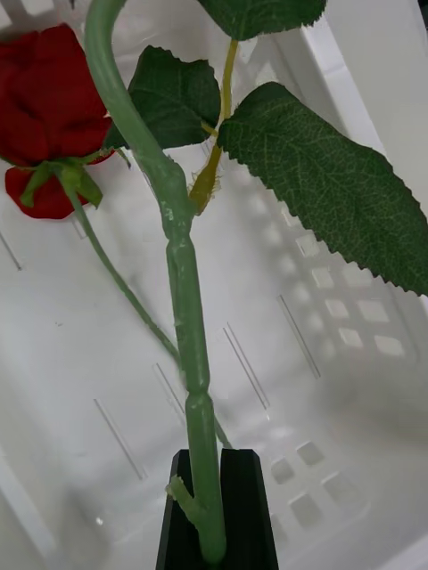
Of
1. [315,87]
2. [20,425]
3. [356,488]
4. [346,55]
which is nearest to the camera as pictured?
[315,87]

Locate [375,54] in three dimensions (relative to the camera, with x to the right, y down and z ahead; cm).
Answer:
(13.7, -19.1, 28.5)

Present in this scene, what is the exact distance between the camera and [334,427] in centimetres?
25.5

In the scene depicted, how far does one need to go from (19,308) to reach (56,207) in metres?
0.075

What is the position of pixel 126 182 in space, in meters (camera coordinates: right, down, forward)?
(-0.060, -0.075, 0.251)

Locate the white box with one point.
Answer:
[338, 294]

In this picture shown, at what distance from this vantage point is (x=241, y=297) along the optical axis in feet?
0.871

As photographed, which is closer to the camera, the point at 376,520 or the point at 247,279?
the point at 376,520

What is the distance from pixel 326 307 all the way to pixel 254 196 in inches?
3.95

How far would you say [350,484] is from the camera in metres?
0.211

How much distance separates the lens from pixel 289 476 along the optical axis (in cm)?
23.9

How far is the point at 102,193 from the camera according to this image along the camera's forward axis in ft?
0.812

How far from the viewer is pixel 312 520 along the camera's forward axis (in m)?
0.203

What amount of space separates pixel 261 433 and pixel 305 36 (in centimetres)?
25.2

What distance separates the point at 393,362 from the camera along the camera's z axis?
0.758 ft

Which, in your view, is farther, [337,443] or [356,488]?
[337,443]

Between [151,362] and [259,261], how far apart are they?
11.1 cm

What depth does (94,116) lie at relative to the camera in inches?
8.77
